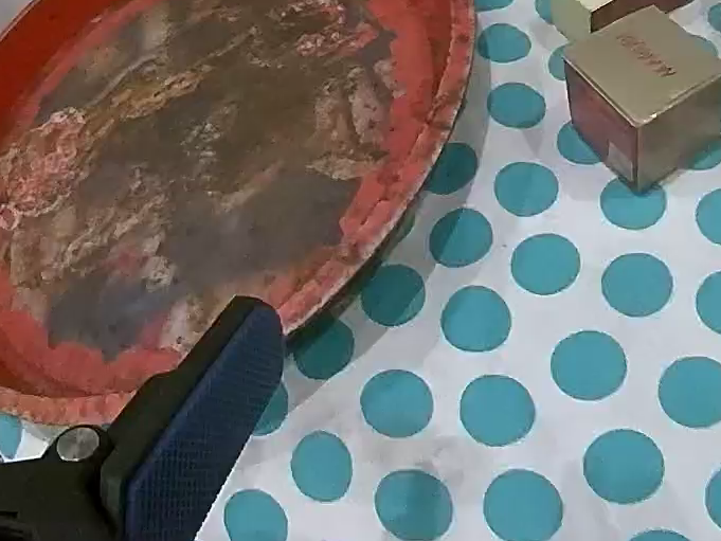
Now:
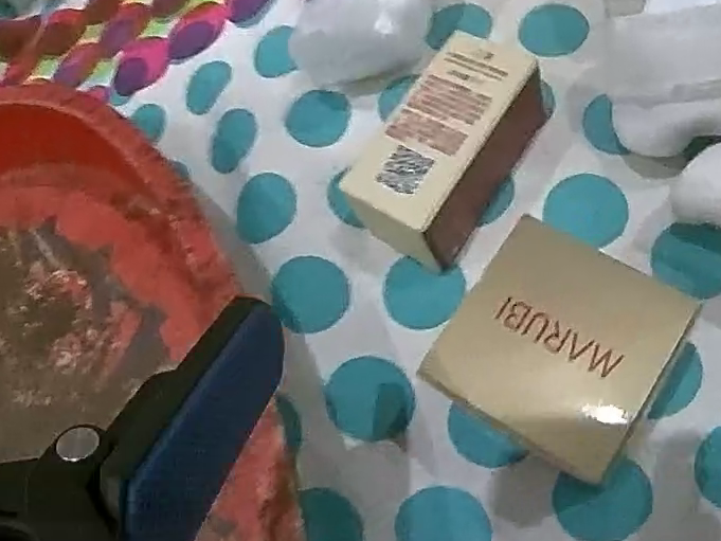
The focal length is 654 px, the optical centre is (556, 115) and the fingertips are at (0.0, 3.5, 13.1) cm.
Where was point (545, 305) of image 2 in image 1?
[647, 41]
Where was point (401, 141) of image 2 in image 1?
out of view
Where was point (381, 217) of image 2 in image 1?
[568, 2]
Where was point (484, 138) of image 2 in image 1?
out of view
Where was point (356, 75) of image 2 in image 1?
out of view
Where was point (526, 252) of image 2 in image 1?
[645, 19]
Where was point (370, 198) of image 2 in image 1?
out of view
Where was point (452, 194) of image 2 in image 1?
[615, 0]
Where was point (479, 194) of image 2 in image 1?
[631, 7]
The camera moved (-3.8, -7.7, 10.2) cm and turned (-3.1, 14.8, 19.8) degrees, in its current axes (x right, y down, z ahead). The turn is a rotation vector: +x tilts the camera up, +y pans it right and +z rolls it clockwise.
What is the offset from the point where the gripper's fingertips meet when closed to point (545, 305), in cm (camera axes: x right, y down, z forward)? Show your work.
In image 1: (647, 41)
Lens distortion: small
With the camera's turn undone = (647, 41) rotated by (3.1, -14.8, -19.8) degrees = (443, 8)
Disparity in y = 8 − 305 = -297 px
Pixels from centre = 8 − 115 = -107 px
Depth = (focal length × move down − pixels from centre × move ahead) / disparity = (654 × (-7.7) − (-107) × 10.2) / (-297) = (-5035.8 − (-1091.4)) / (-297) = -3944.4 / (-297) = 13.3 cm
Right of the camera = (x − centre x) × depth / focal length = (545 − 556) × 13.3 / 654 = -0.2 cm
Down from the camera = (y − centre y) × depth / focal length = (305 − 115) × 13.3 / 654 = 3.9 cm
From the fingertips = (right, down, depth) − fingertips = (-0.2, 3.9, 13.3) − (0.0, 3.5, 13.1) = (-0.2, 0.4, 0.2) cm
Between the fingers? yes
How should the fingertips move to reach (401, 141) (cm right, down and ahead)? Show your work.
In image 1: out of view, so can't triangulate
Estimated depth ≈ 17.4 cm
Right of the camera = (x − centre x) × depth / focal length = (401 − 556) × 17.4 / 654 = -4.1 cm
Down from the camera = (y − centre y) × depth / focal length = (141 − 115) × 17.4 / 654 = 0.7 cm
From the fingertips = (right, down, depth) − fingertips = (-4.1, 0.7, 17.4) − (0.0, 3.5, 13.1) = (-4.1, -2.8, 4.3) cm
Between the fingers? no
